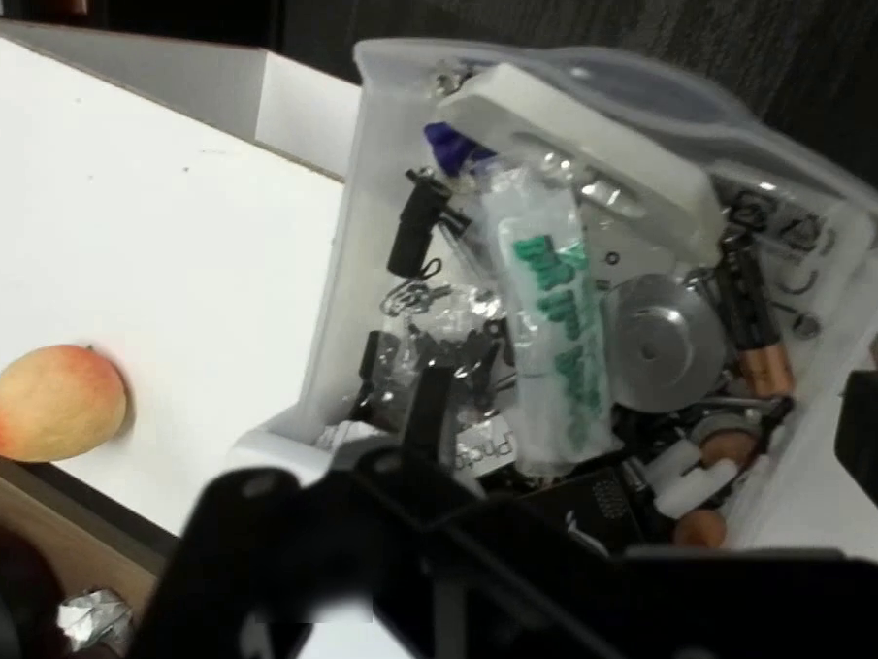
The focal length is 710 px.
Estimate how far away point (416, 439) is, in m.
0.12
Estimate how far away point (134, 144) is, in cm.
42.2
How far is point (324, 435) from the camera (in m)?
0.25
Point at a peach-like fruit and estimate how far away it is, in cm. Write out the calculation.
Position in the image: (55, 405)
Edges: (51, 347), (57, 461)
Apparent span = sqrt((57 - 51)**2 + (461 - 347)**2) = 114 px
Real span ~ 7.2 cm
Depth = focal length * real span / apparent span = 710 * 7.2 / 114 = 44.8 cm
